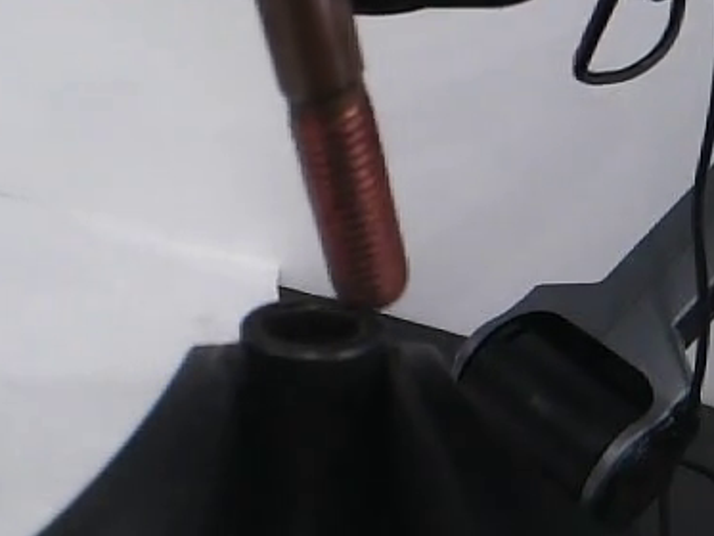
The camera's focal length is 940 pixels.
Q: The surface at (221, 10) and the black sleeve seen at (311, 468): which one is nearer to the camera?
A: black sleeve seen at (311, 468)
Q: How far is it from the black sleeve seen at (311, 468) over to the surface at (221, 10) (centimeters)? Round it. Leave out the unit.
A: 61
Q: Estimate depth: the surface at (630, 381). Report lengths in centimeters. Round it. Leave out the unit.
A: 45
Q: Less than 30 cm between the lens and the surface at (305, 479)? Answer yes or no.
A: yes
